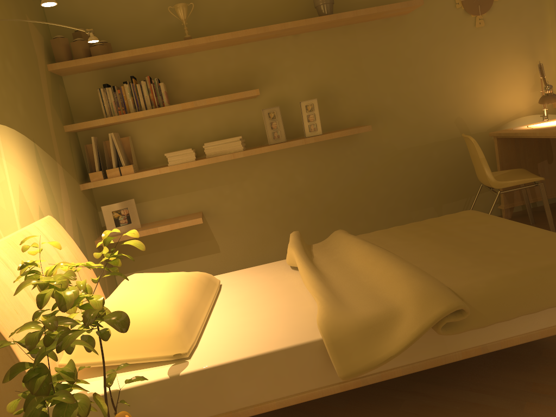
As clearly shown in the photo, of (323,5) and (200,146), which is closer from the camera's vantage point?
(323,5)

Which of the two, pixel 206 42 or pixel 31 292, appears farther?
pixel 206 42

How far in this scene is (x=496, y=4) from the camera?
12.5 feet

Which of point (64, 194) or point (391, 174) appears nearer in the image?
point (64, 194)

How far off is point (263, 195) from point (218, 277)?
1294 mm

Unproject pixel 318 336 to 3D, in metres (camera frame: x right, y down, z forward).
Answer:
(0.14, 0.44, 1.66)

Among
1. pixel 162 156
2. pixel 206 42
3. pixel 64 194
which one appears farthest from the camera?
pixel 162 156

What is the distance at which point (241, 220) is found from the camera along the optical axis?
376 centimetres

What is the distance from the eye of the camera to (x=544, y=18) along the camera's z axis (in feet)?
12.7

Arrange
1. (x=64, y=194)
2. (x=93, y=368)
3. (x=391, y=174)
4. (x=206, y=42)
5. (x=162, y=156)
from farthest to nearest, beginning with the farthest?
(x=391, y=174), (x=162, y=156), (x=206, y=42), (x=64, y=194), (x=93, y=368)

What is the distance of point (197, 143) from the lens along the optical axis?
3.63 meters

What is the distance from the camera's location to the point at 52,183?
274 centimetres

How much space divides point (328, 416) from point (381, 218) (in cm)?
230

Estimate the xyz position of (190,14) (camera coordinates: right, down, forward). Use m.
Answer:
(-0.64, -1.40, 3.49)

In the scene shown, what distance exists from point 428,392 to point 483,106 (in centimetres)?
278

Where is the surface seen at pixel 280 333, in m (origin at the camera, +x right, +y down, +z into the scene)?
(0.01, 0.45, 1.74)

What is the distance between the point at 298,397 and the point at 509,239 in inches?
46.6

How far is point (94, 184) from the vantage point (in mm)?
3275

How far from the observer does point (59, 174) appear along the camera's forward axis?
9.49 ft

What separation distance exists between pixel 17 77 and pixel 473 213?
2.58 meters

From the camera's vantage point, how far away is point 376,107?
3785 mm

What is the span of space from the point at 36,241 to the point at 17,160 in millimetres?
482

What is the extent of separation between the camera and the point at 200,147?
3636 millimetres
